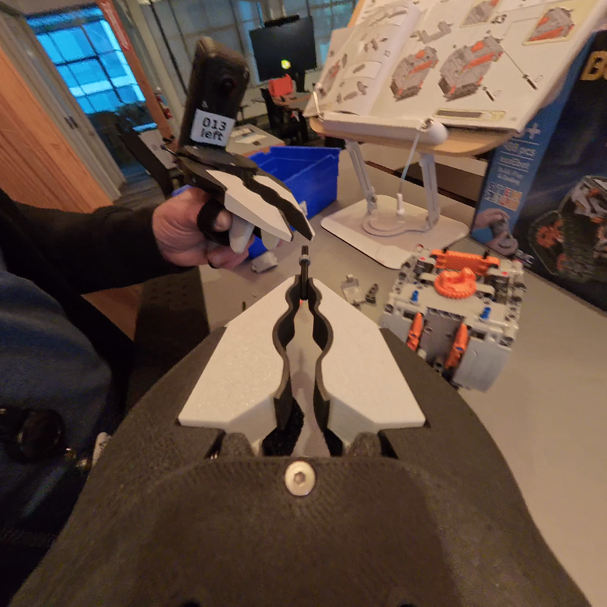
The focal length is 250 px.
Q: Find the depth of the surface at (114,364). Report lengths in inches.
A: 12.2 in
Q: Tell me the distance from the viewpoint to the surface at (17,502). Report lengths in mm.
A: 161 mm
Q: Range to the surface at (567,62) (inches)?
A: 8.1 in
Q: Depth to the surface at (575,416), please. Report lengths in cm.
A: 21.2 cm
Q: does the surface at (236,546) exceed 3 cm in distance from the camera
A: yes
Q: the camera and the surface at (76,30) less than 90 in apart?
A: no
